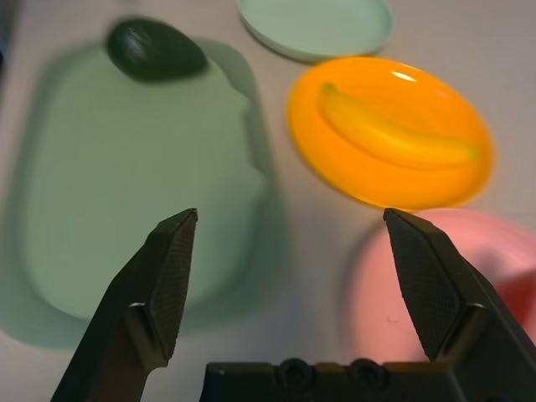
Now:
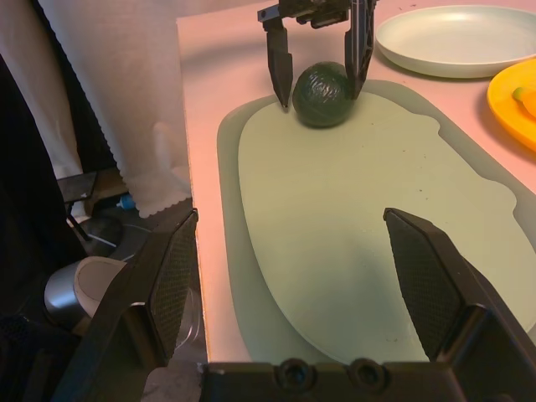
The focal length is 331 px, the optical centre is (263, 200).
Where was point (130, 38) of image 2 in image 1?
out of view
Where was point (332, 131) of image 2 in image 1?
[156, 93]
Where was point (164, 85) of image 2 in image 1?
out of view
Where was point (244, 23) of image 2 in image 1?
out of view
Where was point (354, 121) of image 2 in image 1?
[180, 88]
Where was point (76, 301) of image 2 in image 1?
out of view
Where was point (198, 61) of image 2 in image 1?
out of view
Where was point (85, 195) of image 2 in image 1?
out of view
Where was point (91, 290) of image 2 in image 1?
out of view
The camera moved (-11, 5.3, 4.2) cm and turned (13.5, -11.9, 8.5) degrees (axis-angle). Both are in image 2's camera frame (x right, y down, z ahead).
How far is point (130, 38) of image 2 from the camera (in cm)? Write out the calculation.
In image 1: out of view, so can't triangulate
Depth ≈ 83.2 cm
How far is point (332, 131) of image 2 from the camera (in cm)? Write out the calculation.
In image 1: (156, 93)
Lens distortion: small
Corrected for the turn = (156, 93) rotated by (-13.5, 11.9, -8.5) degrees = (223, 188)
Disparity in x = 223 - 332 = -109 px
Pixels from centre = 223 - 263 = -40 px
Depth = (focal length · move right - pixels from centre · move ahead) / disparity = (331 · (-11) - (-40) · 4.2) / (-109) = (-3641 - (-168)) / (-109) = -3473 / (-109) = 31.9 cm
